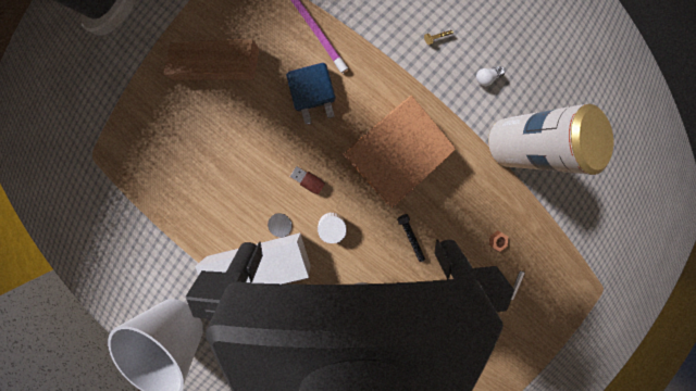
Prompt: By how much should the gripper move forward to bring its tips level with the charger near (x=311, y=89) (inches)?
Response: Looks like 4.8 inches.

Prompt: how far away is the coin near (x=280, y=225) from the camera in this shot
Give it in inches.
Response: Around 11.4 inches.

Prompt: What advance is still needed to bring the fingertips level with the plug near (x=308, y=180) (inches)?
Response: Approx. 4.2 inches.

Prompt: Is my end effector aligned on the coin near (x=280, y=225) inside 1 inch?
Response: No

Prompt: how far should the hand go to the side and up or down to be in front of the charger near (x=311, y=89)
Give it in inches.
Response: 1.2 inches to the left and 3.7 inches up to line up with the charger near (x=311, y=89).

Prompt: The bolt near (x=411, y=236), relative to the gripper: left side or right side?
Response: Right for the bolt near (x=411, y=236).

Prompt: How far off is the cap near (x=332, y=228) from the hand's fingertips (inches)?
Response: roughly 3.8 inches

